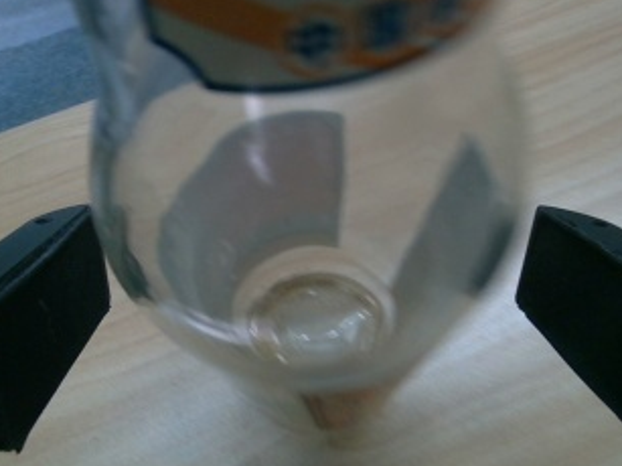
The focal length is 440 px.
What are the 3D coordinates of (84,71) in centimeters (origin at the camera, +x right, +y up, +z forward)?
(-62.9, 44.6, 117.3)

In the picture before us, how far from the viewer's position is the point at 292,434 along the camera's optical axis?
0.512 ft

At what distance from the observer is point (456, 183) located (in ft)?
0.656

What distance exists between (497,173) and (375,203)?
57 mm

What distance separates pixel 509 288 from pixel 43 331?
163mm

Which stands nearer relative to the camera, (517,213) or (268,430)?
(268,430)

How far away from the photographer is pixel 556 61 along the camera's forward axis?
23.1 centimetres

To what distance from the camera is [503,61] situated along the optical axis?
0.233 m

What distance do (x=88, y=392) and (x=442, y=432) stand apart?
133 millimetres

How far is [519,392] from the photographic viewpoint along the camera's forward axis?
0.160 meters

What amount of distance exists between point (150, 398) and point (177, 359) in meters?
0.017

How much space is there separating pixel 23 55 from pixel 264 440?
57.80 inches

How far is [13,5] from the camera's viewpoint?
1334 millimetres

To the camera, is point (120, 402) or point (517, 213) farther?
point (517, 213)

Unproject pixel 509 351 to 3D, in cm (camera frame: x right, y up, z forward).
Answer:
(7.3, -4.4, 16.6)

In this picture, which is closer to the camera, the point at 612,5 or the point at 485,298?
the point at 485,298

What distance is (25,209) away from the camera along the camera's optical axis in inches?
8.15

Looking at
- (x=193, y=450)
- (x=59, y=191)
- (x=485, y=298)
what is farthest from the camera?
(x=59, y=191)

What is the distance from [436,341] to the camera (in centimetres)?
16.9

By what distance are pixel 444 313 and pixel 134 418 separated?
0.407ft

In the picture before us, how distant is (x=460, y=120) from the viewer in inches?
8.52

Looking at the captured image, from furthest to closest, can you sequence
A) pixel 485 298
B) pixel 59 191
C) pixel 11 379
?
1. pixel 59 191
2. pixel 485 298
3. pixel 11 379

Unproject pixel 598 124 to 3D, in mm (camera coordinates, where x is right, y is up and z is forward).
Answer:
(134, 51, 211)
